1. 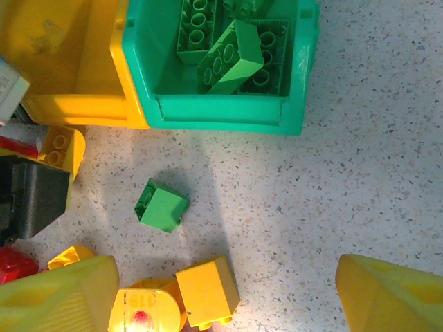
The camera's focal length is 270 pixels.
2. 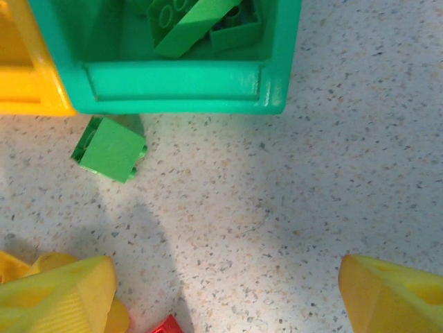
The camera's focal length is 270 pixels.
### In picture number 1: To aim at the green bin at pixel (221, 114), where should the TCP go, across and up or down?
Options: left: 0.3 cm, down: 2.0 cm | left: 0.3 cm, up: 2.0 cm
left: 0.3 cm, up: 2.0 cm

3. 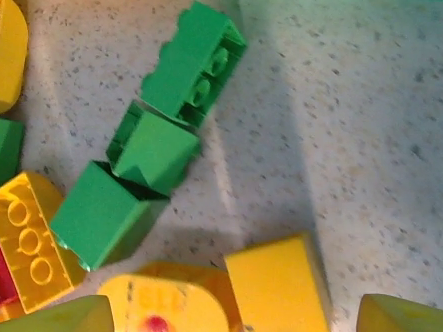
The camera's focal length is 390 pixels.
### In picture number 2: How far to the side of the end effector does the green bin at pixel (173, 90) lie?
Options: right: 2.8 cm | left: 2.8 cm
left: 2.8 cm

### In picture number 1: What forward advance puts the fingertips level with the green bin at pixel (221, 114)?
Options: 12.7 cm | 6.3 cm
12.7 cm

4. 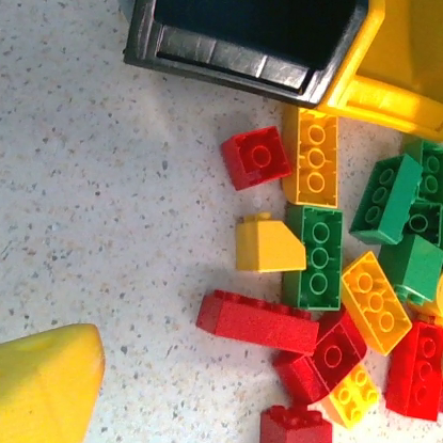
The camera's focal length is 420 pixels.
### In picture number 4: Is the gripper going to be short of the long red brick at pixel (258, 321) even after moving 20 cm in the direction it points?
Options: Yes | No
No

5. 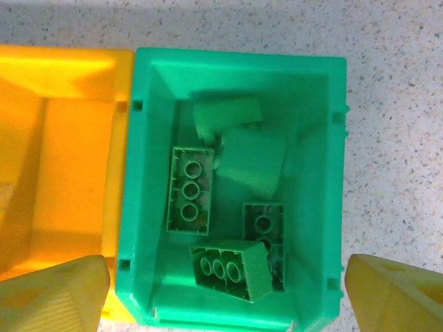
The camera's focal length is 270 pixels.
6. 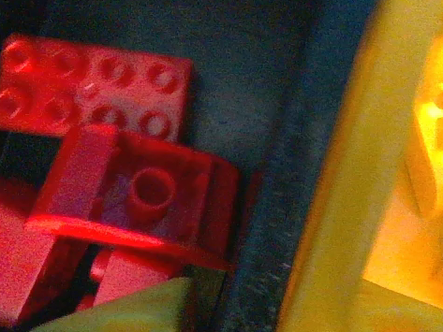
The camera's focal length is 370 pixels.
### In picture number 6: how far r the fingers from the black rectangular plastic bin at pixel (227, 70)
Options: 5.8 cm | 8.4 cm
8.4 cm

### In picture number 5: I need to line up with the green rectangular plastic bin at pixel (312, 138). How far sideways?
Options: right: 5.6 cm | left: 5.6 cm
right: 5.6 cm

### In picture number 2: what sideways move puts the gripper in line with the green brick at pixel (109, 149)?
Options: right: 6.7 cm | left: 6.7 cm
left: 6.7 cm

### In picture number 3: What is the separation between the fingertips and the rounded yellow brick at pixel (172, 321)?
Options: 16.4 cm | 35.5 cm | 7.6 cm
7.6 cm

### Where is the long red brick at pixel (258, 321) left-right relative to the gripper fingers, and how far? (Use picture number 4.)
Left: 0.7 cm.

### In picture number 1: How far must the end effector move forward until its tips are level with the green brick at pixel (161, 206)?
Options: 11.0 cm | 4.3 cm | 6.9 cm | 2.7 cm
11.0 cm

